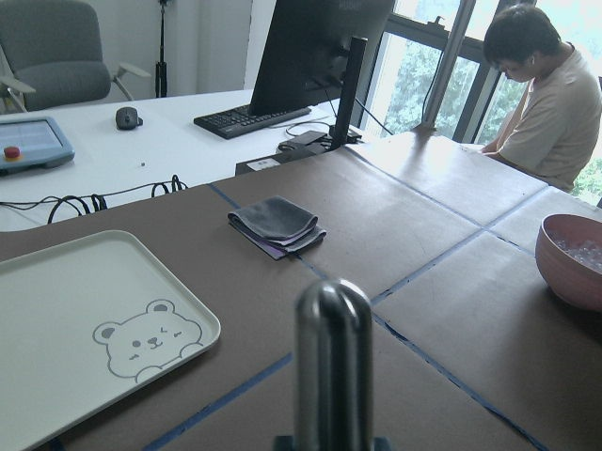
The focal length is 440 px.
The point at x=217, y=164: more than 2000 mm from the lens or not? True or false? False
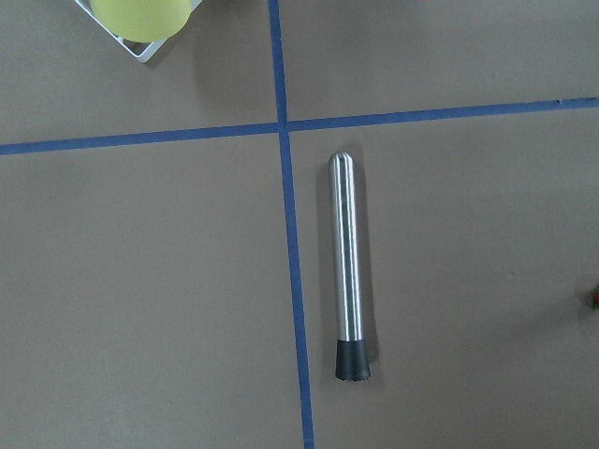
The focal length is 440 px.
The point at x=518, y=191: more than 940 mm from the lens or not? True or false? False
